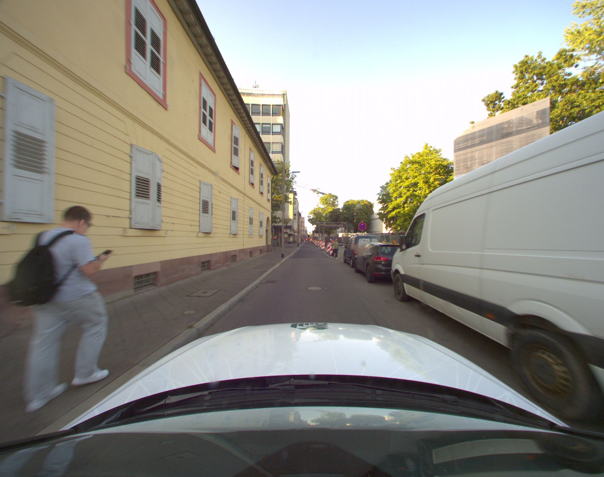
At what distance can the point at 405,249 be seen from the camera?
5315mm

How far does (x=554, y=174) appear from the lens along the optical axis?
6.95ft

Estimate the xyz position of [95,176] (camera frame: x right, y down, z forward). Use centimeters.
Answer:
(-425, -120, 456)

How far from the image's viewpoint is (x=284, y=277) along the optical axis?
30.1 feet

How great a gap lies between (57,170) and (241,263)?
9948 millimetres

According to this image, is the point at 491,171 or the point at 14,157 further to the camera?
the point at 14,157

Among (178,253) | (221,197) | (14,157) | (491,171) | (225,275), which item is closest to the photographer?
(491,171)

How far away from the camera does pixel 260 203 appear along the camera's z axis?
19.7 metres

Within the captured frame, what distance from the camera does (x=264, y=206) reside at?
2119 centimetres

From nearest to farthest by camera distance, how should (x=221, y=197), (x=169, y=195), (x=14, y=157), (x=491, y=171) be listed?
(x=491, y=171), (x=14, y=157), (x=169, y=195), (x=221, y=197)

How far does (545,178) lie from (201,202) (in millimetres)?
9455

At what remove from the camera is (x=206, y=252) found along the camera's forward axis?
9.51 metres

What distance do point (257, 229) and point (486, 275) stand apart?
17355mm

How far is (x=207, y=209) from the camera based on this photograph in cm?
981

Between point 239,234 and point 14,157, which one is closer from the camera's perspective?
point 14,157

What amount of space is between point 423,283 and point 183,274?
7.34m

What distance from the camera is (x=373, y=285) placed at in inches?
295

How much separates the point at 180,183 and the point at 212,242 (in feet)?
10.5

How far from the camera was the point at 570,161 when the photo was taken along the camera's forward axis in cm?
199

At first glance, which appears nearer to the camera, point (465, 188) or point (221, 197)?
point (465, 188)

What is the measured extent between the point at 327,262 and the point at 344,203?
64.9 m

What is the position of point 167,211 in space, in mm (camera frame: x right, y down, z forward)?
(-4236, -773, 6908)

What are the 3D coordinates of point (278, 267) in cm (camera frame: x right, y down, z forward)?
(-156, 166, 1262)
